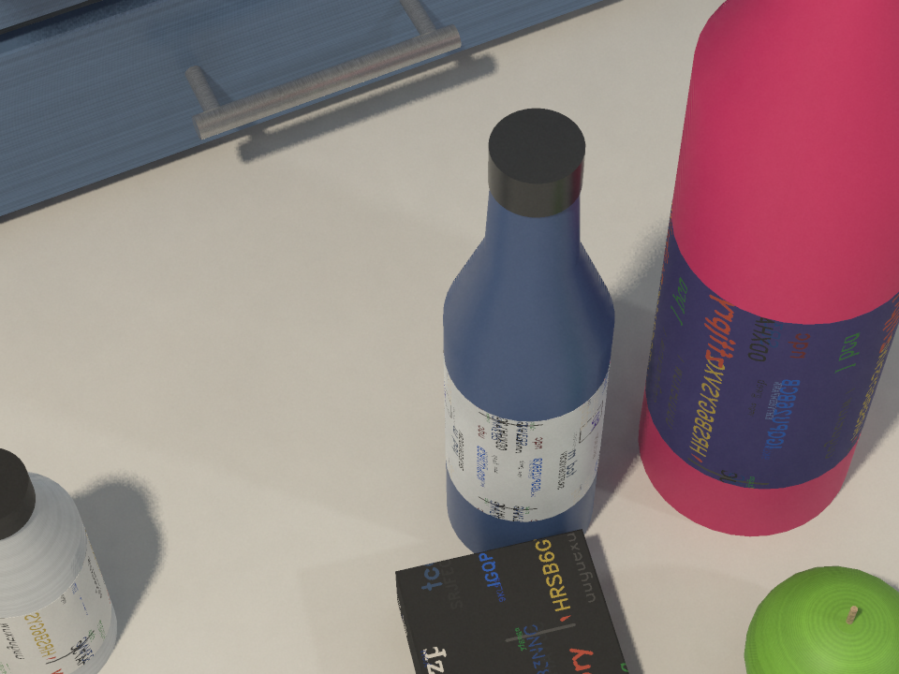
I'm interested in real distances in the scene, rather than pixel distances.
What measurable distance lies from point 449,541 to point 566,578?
61mm

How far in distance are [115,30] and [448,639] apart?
287mm

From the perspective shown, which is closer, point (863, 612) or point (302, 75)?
point (863, 612)

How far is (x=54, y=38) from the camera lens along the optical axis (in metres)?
0.775

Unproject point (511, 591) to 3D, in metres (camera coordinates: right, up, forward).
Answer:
(0.024, -0.097, 0.724)

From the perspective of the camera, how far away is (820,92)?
561 mm

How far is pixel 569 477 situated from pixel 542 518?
0.086 ft

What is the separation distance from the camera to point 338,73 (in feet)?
2.687

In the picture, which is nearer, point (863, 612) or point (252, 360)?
point (863, 612)

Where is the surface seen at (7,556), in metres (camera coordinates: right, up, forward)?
(-0.152, -0.076, 0.653)

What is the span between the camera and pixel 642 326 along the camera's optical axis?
824mm

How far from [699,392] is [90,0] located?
38.9cm

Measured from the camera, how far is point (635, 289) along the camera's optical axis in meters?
0.835

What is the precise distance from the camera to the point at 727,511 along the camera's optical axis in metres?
0.753

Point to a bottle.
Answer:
(526, 347)

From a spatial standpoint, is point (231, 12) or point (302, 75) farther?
point (302, 75)

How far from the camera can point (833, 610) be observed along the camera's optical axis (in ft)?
2.238

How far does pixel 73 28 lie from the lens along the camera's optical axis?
30.58 inches
